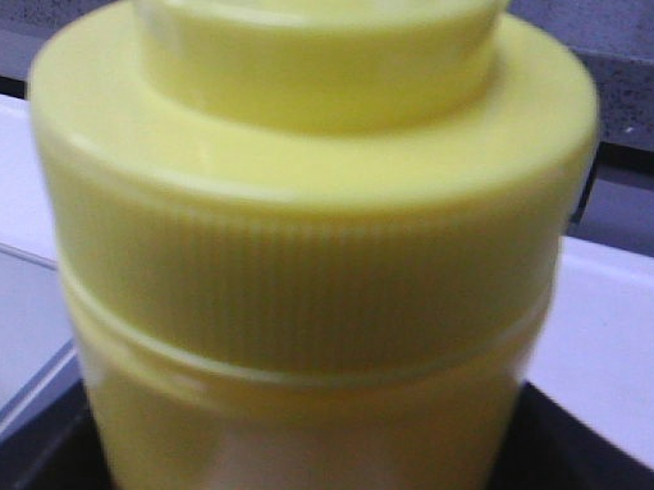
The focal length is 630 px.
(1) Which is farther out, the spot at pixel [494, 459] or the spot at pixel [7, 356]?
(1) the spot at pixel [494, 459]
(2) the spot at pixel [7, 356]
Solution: 2
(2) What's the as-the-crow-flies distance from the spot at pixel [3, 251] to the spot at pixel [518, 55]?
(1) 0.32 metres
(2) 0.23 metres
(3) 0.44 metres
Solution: 2
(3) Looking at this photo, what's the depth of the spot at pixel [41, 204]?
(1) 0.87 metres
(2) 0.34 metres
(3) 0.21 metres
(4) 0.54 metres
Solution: 2
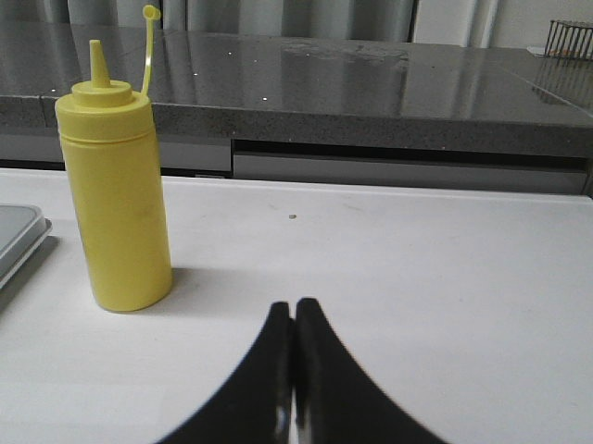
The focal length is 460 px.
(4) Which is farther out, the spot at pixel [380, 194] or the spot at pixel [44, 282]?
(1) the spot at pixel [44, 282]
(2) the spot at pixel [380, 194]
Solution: 2
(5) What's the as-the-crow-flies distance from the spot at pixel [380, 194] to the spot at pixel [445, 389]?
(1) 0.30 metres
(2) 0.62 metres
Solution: 1
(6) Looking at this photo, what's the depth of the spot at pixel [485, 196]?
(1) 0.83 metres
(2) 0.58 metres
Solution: 2
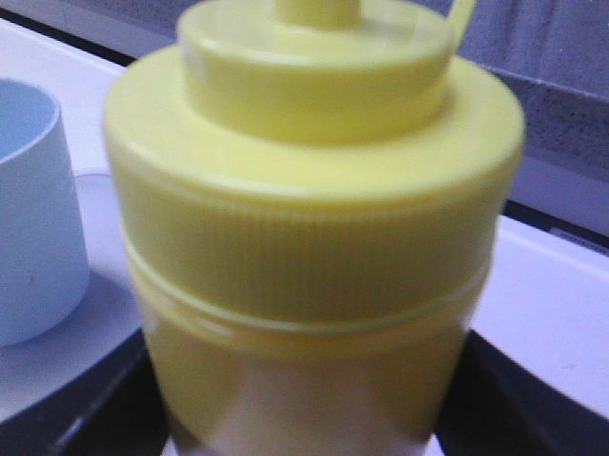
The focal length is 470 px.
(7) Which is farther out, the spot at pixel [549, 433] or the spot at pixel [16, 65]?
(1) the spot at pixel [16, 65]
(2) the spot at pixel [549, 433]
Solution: 1
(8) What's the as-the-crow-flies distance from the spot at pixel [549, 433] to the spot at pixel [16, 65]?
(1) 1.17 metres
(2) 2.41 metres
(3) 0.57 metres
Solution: 3
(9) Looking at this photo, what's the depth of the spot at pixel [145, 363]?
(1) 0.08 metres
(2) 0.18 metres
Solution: 1
